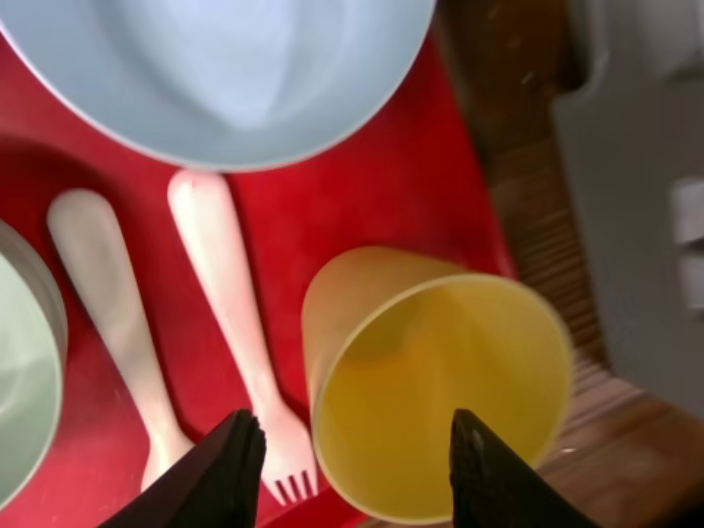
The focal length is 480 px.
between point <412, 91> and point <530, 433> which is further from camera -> point <412, 91>
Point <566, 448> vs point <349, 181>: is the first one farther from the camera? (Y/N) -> Y
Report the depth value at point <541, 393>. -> roughly 14.7 centimetres
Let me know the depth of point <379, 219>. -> roughly 19.6 centimetres
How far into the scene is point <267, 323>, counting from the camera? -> roughly 19.7 centimetres
